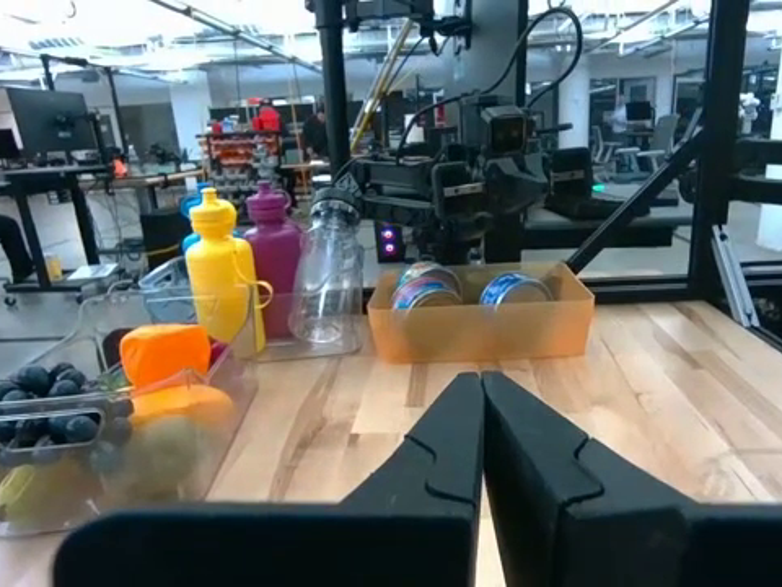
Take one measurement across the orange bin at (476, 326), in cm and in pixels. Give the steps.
Real span ≈ 24.8 cm
Edges: (369, 318), (595, 310)
Span in the image = √((595 - 369)² + (318 - 310)²) = 226 px
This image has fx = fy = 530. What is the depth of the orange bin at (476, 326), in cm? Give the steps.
Depth = focal length × real span / span in the image = 530 × 24.8 / 226 = 58.2 cm
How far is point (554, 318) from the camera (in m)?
0.578
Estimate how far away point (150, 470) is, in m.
0.363
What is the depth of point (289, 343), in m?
0.648
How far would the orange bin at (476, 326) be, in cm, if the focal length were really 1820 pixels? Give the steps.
Depth = focal length × real span / span in the image = 1820 × 24.8 / 226 = 199.7 cm
